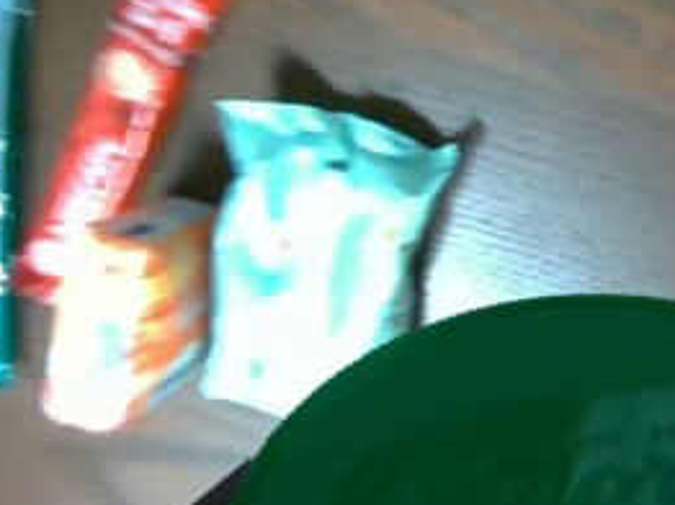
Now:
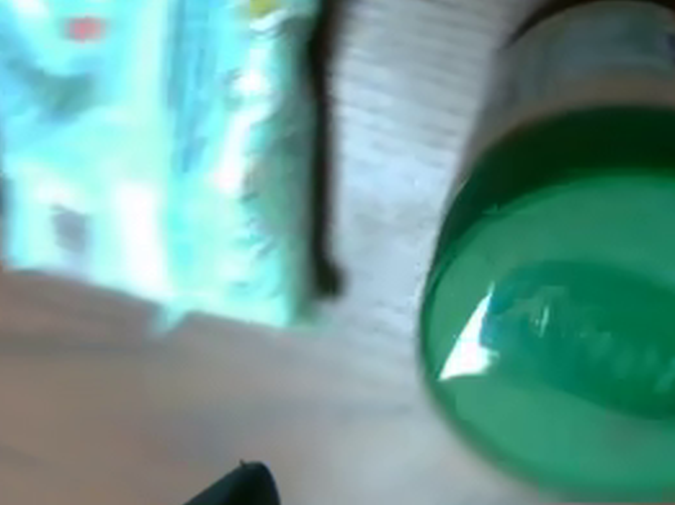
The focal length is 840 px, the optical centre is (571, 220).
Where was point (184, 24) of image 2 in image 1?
[344, 245]
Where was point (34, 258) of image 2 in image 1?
[222, 391]
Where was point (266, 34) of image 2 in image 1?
[390, 252]
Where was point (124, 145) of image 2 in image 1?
[299, 314]
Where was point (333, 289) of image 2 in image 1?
hidden
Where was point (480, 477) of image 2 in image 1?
out of view
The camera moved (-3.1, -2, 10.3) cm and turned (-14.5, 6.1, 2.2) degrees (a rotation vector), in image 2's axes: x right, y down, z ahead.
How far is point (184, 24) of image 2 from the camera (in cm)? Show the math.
Same point in image 1: (344, 245)
Lens distortion: small
Corrected for the turn = (344, 245) rotated by (14.5, -6.1, -2.2) degrees = (235, 37)
Disparity in x = 235 - 184 = 51 px
Pixels from centre = 235 - 571 = -336 px
Depth = (focal length * move right - pixels from centre * move ahead) / disparity = (840 * (-3.1) - (-336) * 10.3) / 51 = (-2604 - (-3460.8)) / 51 = 856.8 / 51 = 16.8 cm
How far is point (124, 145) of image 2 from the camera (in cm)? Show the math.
Same point in image 1: (299, 314)
Lens distortion: small
Corrected for the turn = (299, 314) rotated by (14.5, -6.1, -2.2) degrees = (195, 112)
Disparity in x = 195 - 124 = 71 px
Pixels from centre = 195 - 571 = -376 px
Depth = (focal length * move right - pixels from centre * move ahead) / disparity = (840 * (-3.1) - (-376) * 10.3) / 71 = (-2604 - (-3872.8)) / 71 = 1268.8 / 71 = 17.9 cm
